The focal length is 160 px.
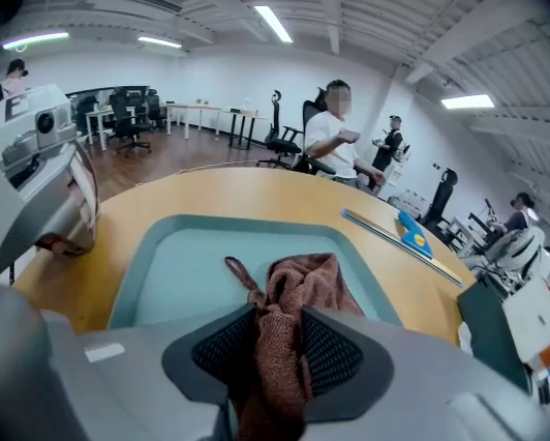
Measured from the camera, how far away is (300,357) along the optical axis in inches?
3.17

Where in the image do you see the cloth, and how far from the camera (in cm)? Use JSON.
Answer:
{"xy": [299, 282], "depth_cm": 10.6}

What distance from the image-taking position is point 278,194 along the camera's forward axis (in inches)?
11.49

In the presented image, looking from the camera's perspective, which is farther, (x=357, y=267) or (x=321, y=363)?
(x=357, y=267)

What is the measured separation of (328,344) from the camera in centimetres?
6.4

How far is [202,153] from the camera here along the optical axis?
2569 millimetres

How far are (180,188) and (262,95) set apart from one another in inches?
163.00

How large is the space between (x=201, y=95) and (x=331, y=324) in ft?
17.331

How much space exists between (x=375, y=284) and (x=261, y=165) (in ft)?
9.327

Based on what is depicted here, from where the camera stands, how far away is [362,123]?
291.9 cm

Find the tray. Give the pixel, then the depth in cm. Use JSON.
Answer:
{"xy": [185, 271], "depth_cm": 12.6}

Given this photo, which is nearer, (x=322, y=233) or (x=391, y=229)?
(x=322, y=233)

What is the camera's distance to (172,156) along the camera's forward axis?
88.02 inches

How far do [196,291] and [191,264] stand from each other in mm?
29

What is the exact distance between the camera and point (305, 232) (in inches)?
8.17

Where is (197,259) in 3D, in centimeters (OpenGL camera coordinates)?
(-7.5, -3.7, -14.0)

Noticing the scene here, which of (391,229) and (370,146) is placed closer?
(391,229)

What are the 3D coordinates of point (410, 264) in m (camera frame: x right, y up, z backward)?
(0.244, -0.076, -0.220)

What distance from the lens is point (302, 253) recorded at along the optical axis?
18.1cm
